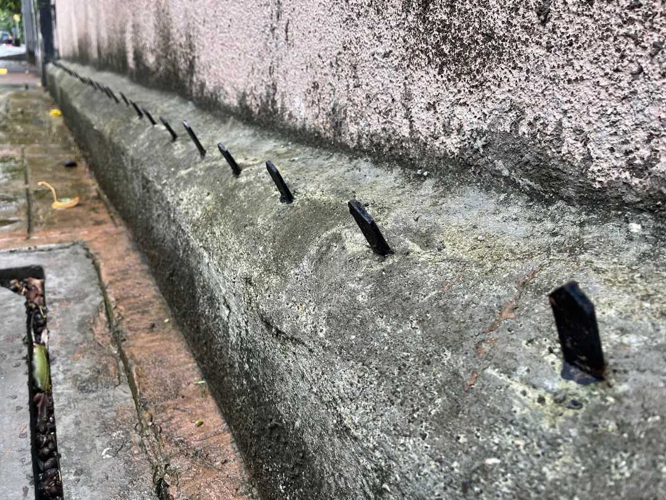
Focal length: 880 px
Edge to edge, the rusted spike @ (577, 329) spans 1.8cm.
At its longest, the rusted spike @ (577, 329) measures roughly 4.5cm.
